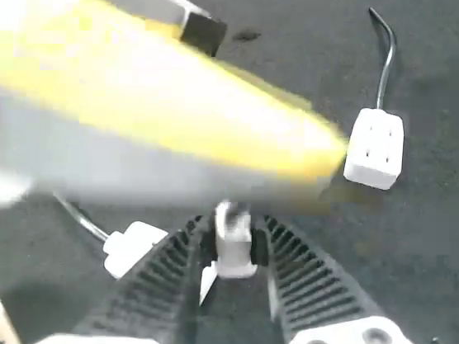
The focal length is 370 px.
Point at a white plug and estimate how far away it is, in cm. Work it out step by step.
Position in the image: (375, 154)
Opposite edges: (349, 143), (402, 153)
Size in pixels = √((402 - 349)² + (153 - 143)²) = 54 px
Real size ≈ 3.2 cm
Depth = focal length × real size / size in pixels = 370 × 3.2 / 54 = 21.9 cm
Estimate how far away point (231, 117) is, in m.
0.073
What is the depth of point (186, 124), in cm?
7.1
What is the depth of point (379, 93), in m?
0.276
